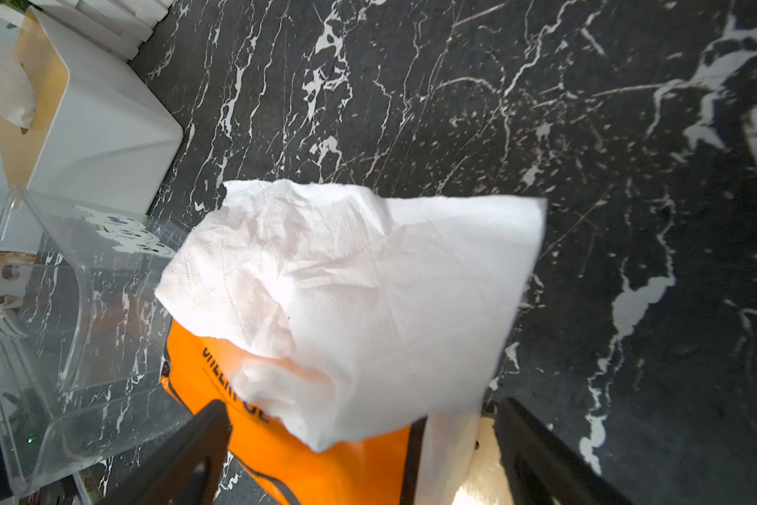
Looking at the image, is the tissue paper seen at (12, 107) situated on the gripper's left or right?
Answer: Left.
How far is the tissue paper seen at (12, 107) in front of your fingers, counting only the direction they point?
Answer: 0.209 m.
For pointing straight at the tissue paper seen at (12, 107), is the needed shift up or down in the camera frame?
Answer: Up.
